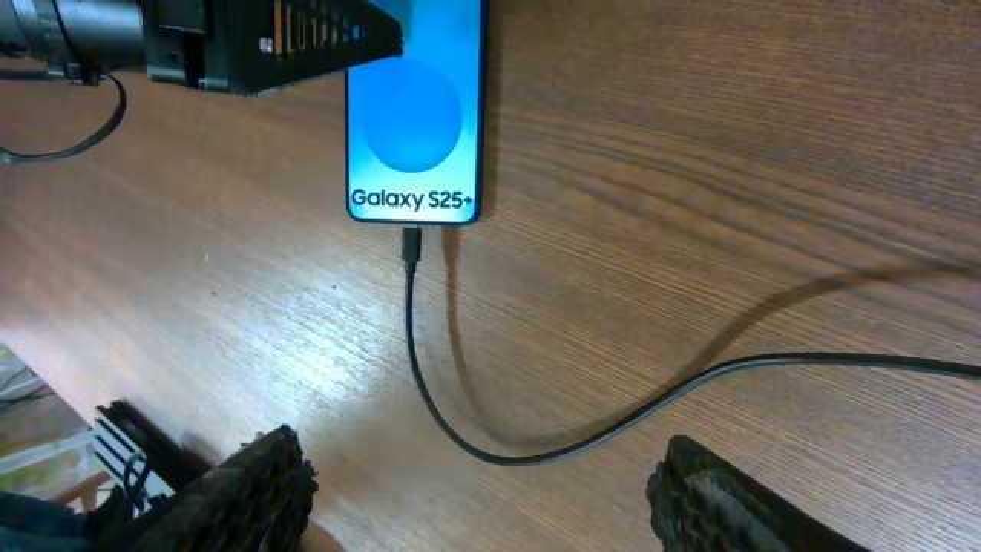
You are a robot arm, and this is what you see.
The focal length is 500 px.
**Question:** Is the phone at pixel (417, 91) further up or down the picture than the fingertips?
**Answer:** Up

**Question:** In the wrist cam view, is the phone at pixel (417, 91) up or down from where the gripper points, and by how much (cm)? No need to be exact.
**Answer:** Up by 5 centimetres

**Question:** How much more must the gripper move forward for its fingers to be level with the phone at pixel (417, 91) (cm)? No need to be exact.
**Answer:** 21 centimetres

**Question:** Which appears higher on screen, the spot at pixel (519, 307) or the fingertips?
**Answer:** The spot at pixel (519, 307)

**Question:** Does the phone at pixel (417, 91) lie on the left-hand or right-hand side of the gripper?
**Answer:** Left

